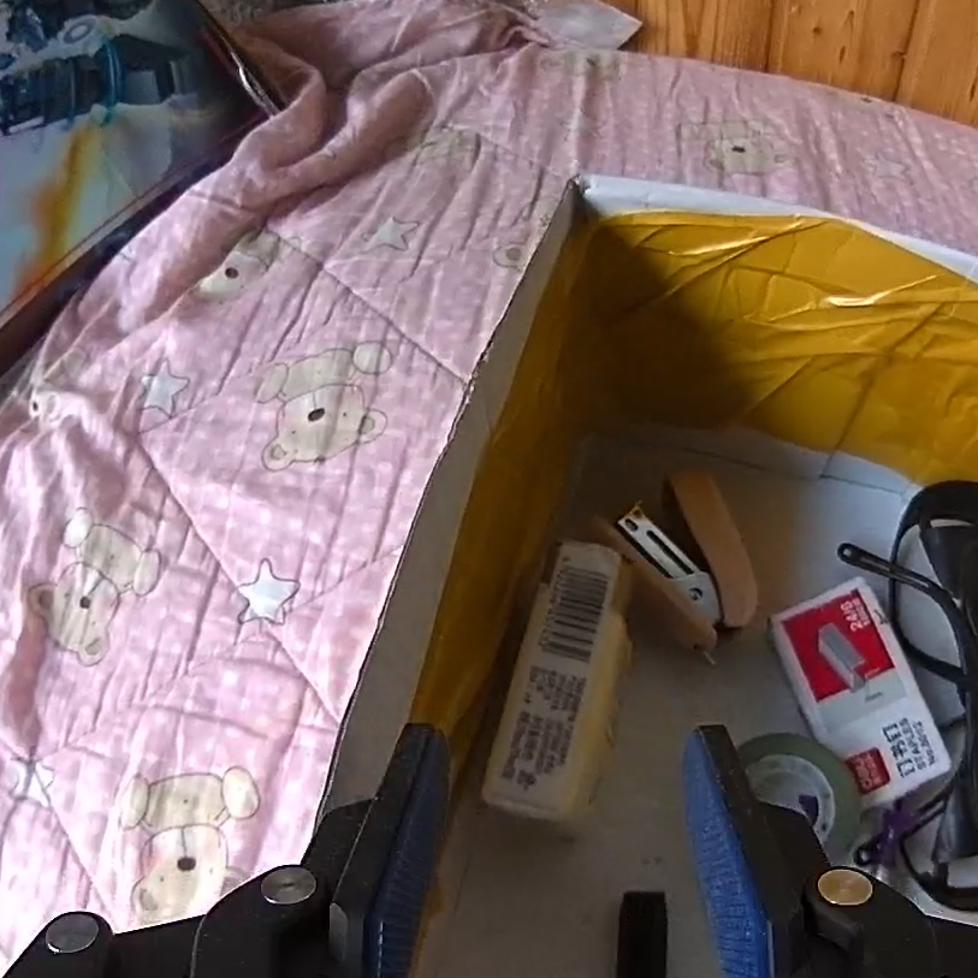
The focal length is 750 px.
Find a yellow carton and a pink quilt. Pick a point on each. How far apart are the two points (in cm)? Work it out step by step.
Yellow carton: at (563, 683), depth ≈ 18.6 cm
Pink quilt: at (112, 527), depth ≈ 27.2 cm
Offset in the image plane ≈ 19.3 cm
Depth offset = 27.2 - 18.6 = 8.6 cm
Total distance = sqrt(offset in the image plane^2 + depth offset^2) = sqrt(19.3^2 + 8.6^2) = 21.1 cm
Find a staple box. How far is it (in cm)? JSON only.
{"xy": [864, 689], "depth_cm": 21.5}
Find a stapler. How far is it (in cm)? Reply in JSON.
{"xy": [695, 557], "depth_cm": 23.6}
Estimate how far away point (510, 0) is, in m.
0.393
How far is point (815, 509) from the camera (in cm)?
25.8
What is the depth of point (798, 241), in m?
0.174
